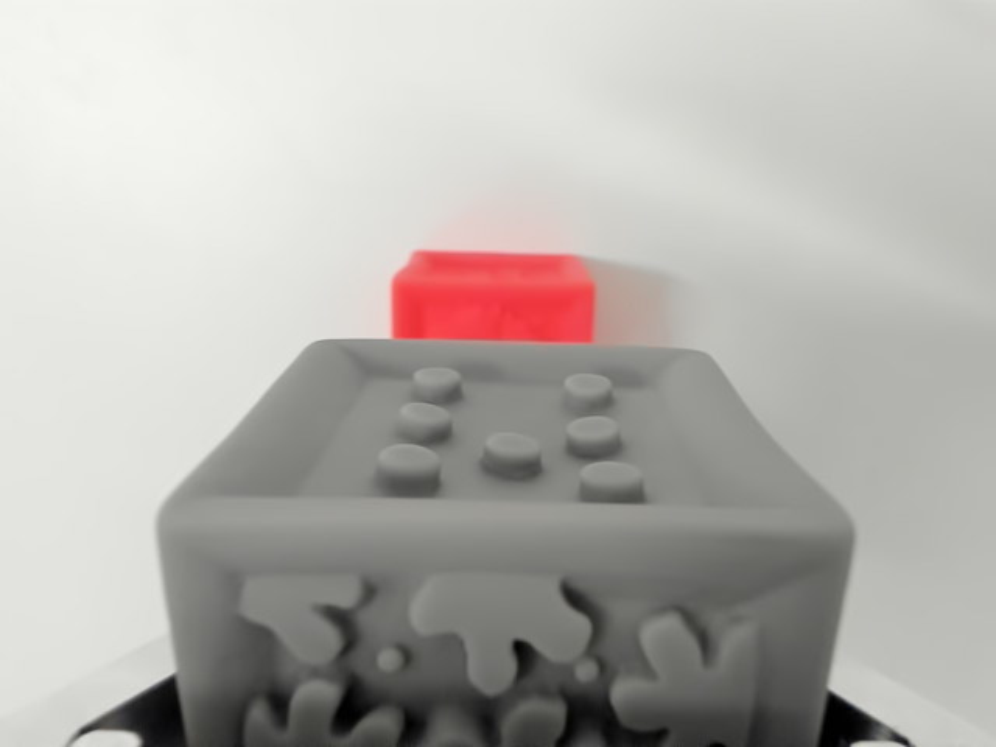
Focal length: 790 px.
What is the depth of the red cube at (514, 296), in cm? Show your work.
Actual size: about 5.3 cm
Edges: (392, 293), (593, 299)
Apparent size = sqrt((593 - 392)^2 + (299 - 293)^2) = 201 px
Depth = focal length * actual size / apparent size = 790 * 5.3 / 201 = 20.8 cm
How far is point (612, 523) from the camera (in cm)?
6.8
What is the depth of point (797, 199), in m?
0.25
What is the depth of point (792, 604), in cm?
7.0
